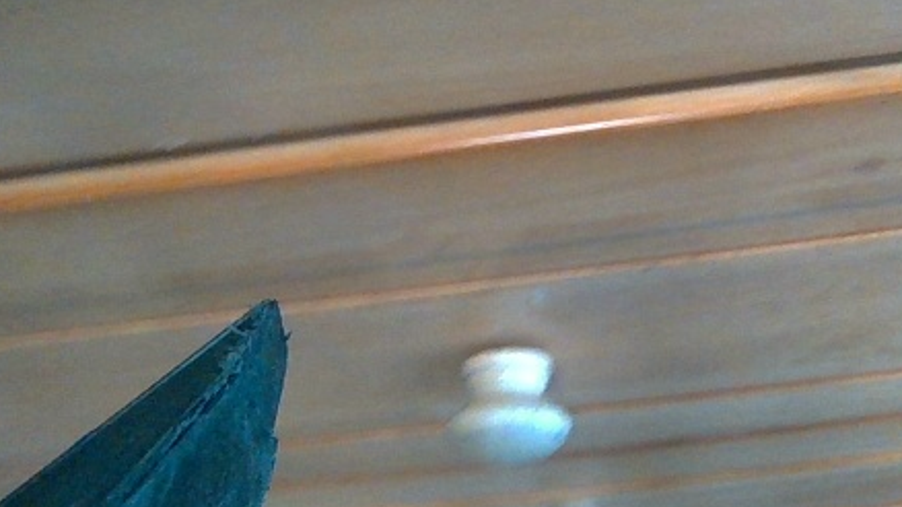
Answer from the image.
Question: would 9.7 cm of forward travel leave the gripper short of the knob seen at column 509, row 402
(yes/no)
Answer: no

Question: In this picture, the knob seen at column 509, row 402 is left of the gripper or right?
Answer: left

